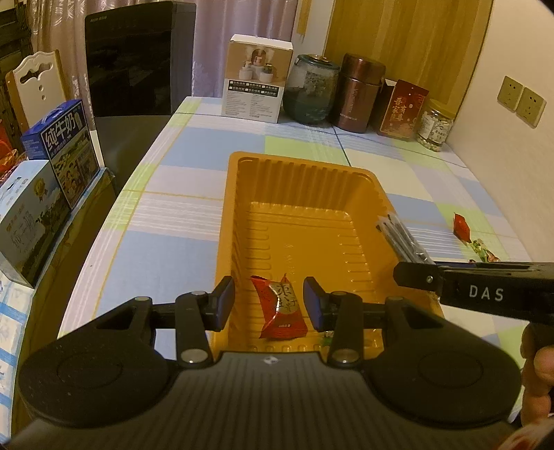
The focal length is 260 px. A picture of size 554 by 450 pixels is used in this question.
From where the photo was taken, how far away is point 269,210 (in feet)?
1.186

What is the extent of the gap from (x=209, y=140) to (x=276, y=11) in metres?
1.147

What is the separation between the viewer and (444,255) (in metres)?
0.348

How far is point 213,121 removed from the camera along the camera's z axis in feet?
1.762

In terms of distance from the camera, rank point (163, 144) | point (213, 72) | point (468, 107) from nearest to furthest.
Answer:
point (163, 144) < point (468, 107) < point (213, 72)

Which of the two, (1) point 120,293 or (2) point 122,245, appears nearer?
(1) point 120,293

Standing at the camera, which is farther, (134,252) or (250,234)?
(250,234)

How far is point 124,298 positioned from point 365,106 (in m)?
0.636

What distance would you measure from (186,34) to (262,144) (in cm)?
58.0

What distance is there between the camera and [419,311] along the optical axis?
0.262 feet

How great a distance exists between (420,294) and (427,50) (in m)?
0.707

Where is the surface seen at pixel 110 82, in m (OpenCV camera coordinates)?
(-0.507, -0.438, 0.630)

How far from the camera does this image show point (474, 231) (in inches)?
16.08

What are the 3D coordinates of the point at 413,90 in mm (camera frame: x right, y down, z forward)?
(373, -332, 532)

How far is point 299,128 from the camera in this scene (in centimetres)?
57.8

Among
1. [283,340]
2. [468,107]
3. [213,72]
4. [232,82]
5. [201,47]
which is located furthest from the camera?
[213,72]

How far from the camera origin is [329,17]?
1.642ft

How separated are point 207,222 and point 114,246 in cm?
12.5

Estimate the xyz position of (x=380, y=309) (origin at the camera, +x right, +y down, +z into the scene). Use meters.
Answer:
(0.044, 0.036, 0.090)

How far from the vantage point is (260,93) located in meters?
0.523

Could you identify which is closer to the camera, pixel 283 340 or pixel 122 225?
pixel 283 340

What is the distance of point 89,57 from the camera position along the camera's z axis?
0.550 m

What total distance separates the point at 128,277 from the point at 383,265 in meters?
0.298
